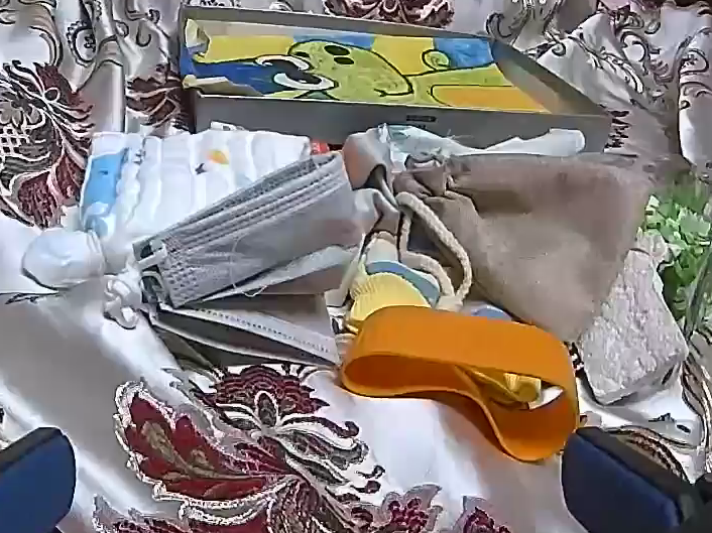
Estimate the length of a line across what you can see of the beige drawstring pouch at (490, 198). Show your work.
True size ≈ 12.7 cm
Opposite edges: (412, 161), (622, 261)
Apparent size = √((622 − 412)² + (261 − 161)²) = 233 px
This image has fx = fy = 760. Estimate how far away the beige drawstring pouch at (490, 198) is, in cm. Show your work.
Distance from the camera = focal length × true size / apparent size = 760 × 12.7 / 233 = 41.4 cm
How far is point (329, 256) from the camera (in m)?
0.300
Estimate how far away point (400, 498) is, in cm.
26.4
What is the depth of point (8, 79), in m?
0.441
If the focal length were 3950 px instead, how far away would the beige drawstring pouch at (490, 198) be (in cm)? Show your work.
Distance from the camera = focal length × true size / apparent size = 3950 × 12.7 / 233 = 215.3 cm
